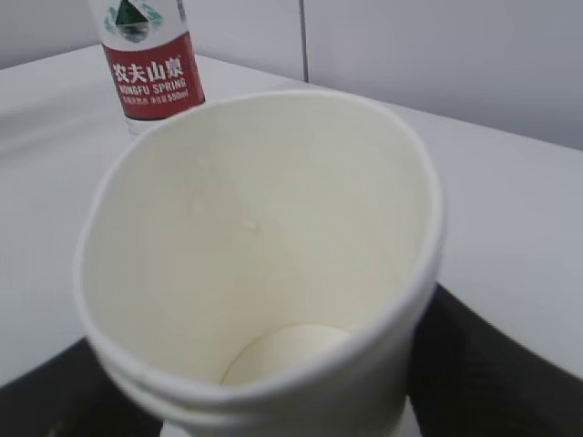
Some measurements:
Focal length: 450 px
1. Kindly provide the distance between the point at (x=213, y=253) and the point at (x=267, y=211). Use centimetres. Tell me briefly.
About 2.0 centimetres apart.
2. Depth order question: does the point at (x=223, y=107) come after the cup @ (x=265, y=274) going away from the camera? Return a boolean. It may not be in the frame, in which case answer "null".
false
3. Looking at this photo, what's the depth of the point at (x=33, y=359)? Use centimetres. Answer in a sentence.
I'd estimate 21.1 centimetres.
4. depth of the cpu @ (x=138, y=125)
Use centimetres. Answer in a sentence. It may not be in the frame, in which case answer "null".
null
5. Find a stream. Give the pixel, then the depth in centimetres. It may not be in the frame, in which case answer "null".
null
